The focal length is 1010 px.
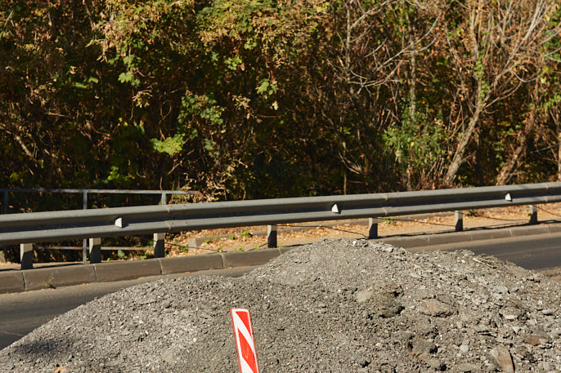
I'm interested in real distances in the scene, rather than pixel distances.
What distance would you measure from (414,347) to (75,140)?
41.4 feet

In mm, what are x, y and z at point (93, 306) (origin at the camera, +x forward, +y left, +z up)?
(7834, 1437, -928)

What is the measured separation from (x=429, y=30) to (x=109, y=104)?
22.8ft

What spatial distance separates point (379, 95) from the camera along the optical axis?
2176 cm

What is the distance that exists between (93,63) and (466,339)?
37.2 ft

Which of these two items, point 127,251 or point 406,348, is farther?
point 127,251

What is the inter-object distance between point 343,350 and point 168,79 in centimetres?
1143

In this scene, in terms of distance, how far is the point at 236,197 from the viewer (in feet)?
64.1

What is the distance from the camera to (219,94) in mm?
18544

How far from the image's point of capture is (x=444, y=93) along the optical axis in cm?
2260

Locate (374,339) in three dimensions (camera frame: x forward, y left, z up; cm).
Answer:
(730, -69, -112)

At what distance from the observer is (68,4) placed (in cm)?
1756

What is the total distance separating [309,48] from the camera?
1927 centimetres

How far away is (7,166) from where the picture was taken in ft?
67.5

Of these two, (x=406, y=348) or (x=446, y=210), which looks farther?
(x=446, y=210)

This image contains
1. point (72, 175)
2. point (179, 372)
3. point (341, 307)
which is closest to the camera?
point (179, 372)

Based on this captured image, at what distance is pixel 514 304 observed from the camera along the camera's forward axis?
839cm

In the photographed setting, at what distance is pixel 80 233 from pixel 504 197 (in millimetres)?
9047

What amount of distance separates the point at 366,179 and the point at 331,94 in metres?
2.00

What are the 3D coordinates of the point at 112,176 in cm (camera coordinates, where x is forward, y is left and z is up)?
(1835, 301, 17)

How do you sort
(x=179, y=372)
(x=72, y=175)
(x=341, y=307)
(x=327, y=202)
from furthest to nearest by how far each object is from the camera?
(x=72, y=175) > (x=327, y=202) > (x=341, y=307) > (x=179, y=372)

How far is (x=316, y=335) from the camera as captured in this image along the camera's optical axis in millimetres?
7275
